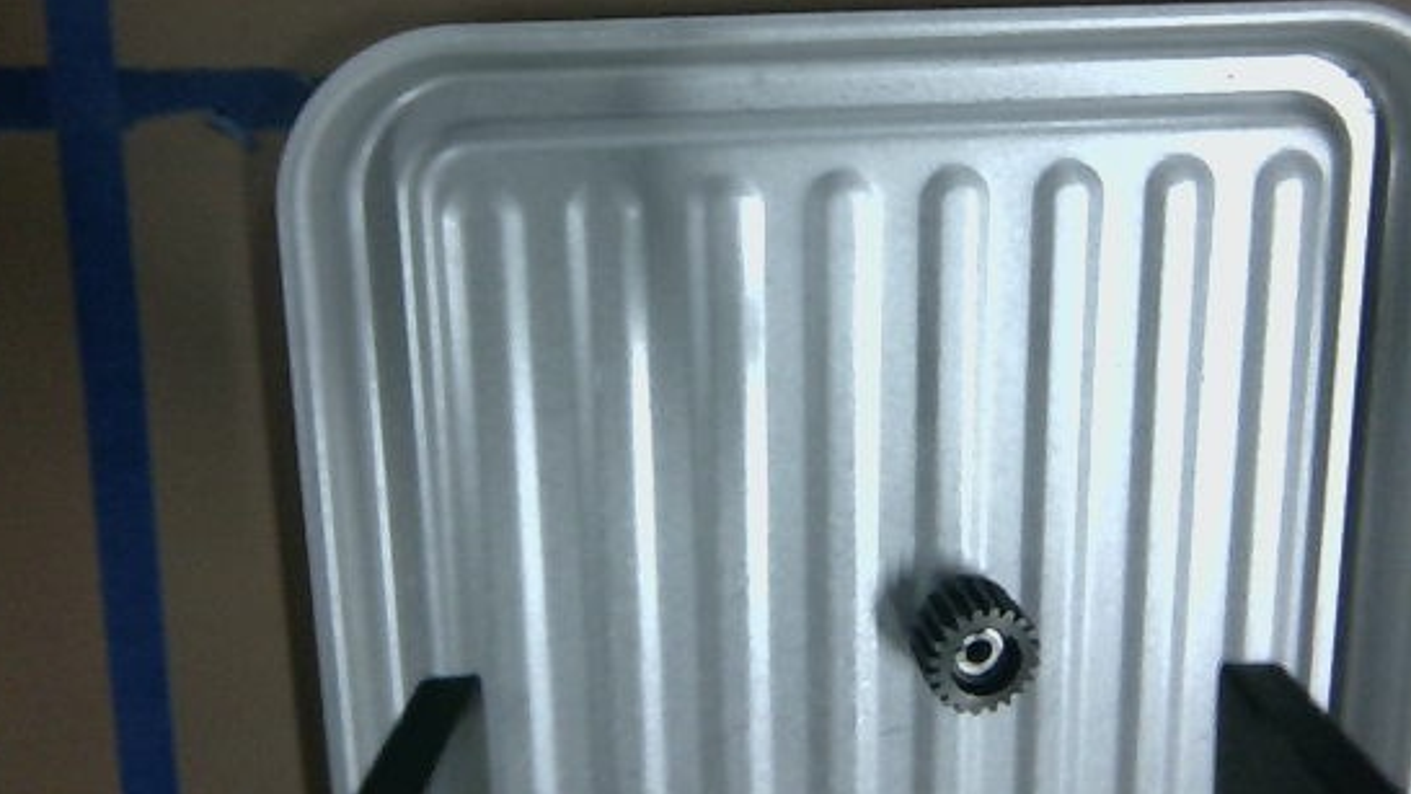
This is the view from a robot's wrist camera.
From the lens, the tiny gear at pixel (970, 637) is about 8.6 in away.
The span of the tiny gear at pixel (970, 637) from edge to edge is 0.9 in.
